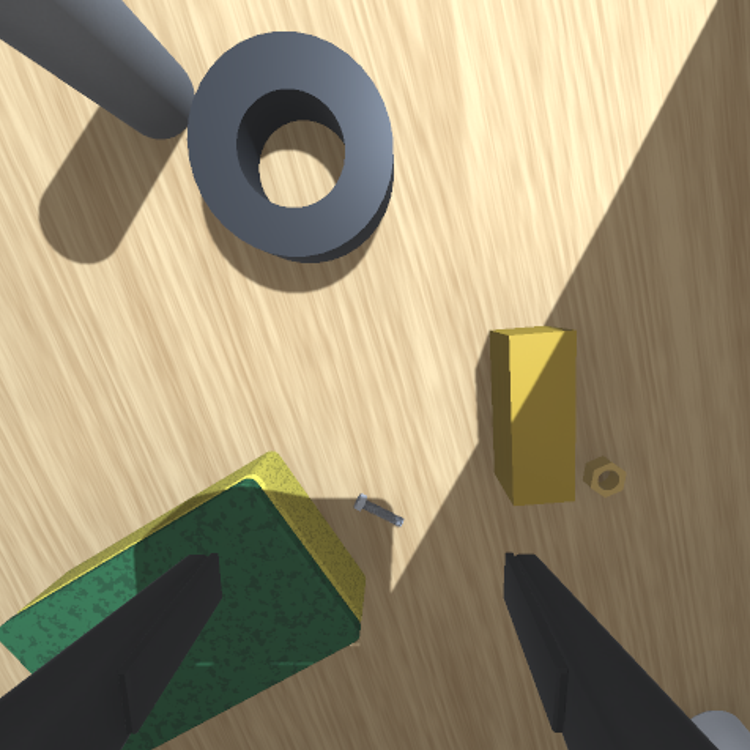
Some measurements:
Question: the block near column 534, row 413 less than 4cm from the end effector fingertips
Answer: Nope

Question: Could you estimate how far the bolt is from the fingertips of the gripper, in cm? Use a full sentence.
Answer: The straight-line distance between the gripper tips and the bolt is 5.1cm.

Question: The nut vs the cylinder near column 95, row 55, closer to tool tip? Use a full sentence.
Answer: Of the two candidates, the nut and the cylinder near column 95, row 55, the one nearest the TCP is the nut.

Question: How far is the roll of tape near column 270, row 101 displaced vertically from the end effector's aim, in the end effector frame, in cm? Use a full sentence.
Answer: In the tool frame, the up-or-down offset from the tool line to the roll of tape is 13.0cm up.

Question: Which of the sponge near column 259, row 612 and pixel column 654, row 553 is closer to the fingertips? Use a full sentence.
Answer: For pixel column 654, row 553 versus the sponge near column 259, row 612, the item nearer the tool tip is the sponge near column 259, row 612.

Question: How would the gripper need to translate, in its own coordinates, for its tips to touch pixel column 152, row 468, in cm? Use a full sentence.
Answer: To land the fingertips on pixel column 152, row 468, translate the gripper 8.9cm to the left, 0.7cm up and 5.3cm forward.

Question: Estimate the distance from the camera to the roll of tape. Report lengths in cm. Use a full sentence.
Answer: The distance from the camera to the roll of tape is 11.3cm.

